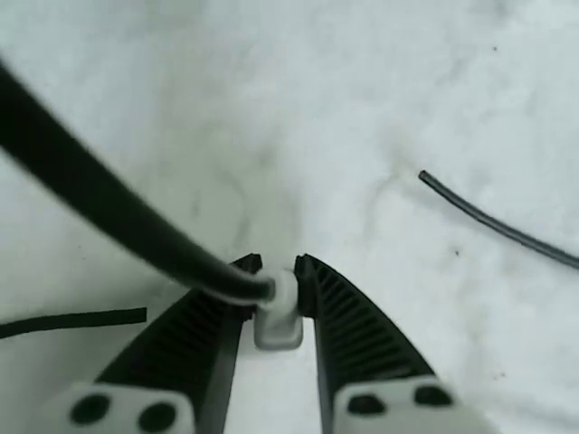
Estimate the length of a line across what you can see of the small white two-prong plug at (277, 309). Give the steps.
Physical span ≈ 1.2 cm
Endpoints: (257, 309), (298, 309)
Span in the image = 298 - 257 = 41 px
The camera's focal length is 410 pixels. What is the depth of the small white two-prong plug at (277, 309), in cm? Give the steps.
Distance from the camera = focal length · physical span / span in the image = 410 · 1.2 / 41 = 12.0 cm
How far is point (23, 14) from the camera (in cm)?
15.6
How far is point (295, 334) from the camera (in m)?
0.124
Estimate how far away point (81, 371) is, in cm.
15.8
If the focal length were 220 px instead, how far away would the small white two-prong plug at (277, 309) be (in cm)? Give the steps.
Distance from the camera = focal length · physical span / span in the image = 220 · 1.2 / 41 = 6.4 cm
